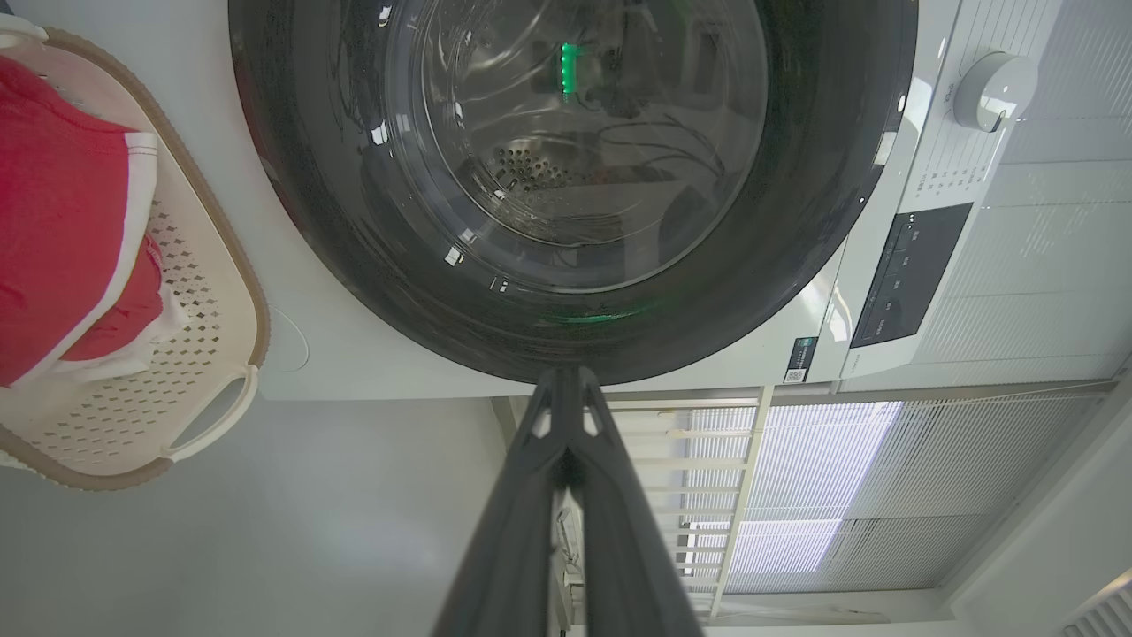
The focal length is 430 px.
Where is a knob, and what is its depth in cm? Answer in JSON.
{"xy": [991, 84], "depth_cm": 31.1}
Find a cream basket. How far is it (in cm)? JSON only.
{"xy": [212, 293], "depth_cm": 41.3}
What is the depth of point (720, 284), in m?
0.38
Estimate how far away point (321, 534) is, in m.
0.69
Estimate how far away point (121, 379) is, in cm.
37.5
